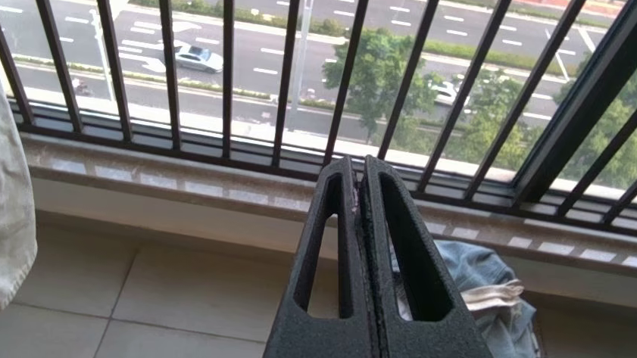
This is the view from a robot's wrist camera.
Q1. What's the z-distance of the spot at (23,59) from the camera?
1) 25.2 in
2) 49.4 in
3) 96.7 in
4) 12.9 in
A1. 2) 49.4 in

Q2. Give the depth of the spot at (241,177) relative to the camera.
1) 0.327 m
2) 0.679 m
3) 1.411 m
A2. 3) 1.411 m

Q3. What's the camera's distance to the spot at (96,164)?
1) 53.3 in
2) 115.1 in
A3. 1) 53.3 in

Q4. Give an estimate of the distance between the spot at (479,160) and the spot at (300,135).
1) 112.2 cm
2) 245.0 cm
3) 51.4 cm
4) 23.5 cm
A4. 3) 51.4 cm

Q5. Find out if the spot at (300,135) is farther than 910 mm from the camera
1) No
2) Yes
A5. 2) Yes

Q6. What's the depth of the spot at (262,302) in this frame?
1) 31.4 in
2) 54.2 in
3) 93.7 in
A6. 2) 54.2 in

